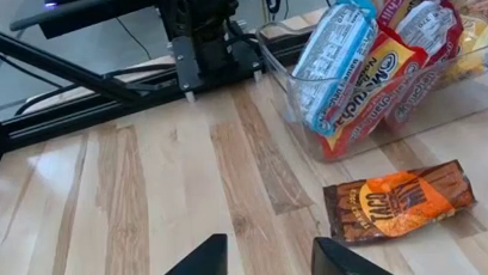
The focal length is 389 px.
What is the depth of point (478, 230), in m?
0.32
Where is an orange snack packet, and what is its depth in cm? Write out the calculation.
Position in the image: (400, 199)
Edges: (330, 218), (471, 189)
Apparent size = √((471 - 330)² + (218 - 189)²) = 144 px
Real size ≈ 11.9 cm
Depth = focal length × real size / apparent size = 389 × 11.9 / 144 = 32.1 cm
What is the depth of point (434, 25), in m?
0.38
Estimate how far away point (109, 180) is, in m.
0.49
